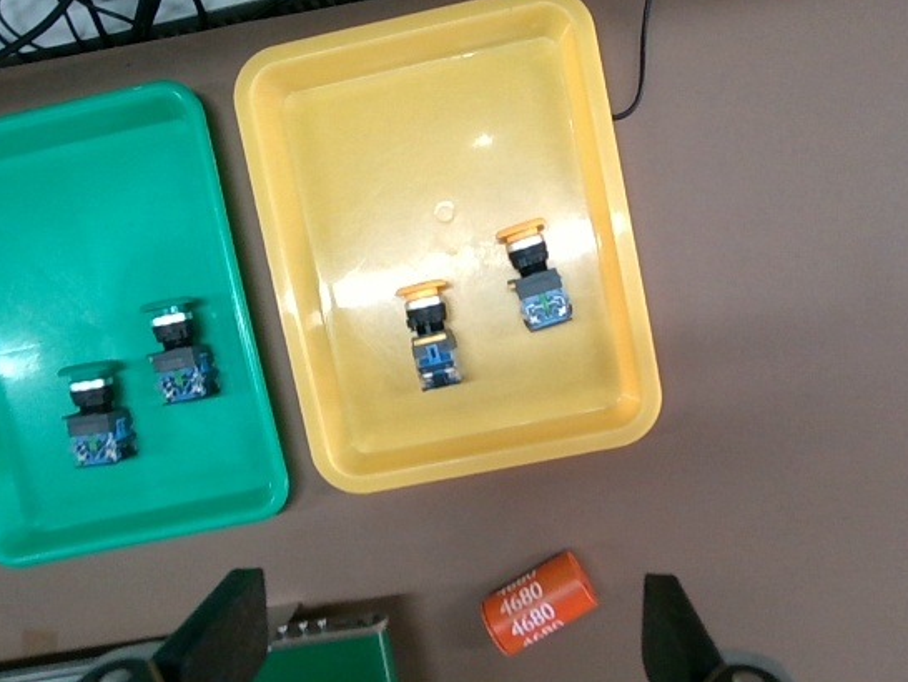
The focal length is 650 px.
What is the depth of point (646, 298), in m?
0.494
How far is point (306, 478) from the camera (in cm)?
51.4
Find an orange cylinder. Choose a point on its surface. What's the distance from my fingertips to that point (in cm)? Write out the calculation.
Where the fingertips would meet: pixel (460, 589), depth ≈ 16.4 cm
Orange cylinder: pixel (552, 594), depth ≈ 47.8 cm
Ahead = object depth - fingertip depth = 47.8 - 16.4 = 31.4 cm
Right of the fingertips ≈ 4.8 cm
Down from the fingertips ≈ 11.8 cm
Total distance = √(ahead² + right² + down²) = √(31.4² + 4.8² + 11.8²) = 33.9 cm
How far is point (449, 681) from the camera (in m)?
0.523
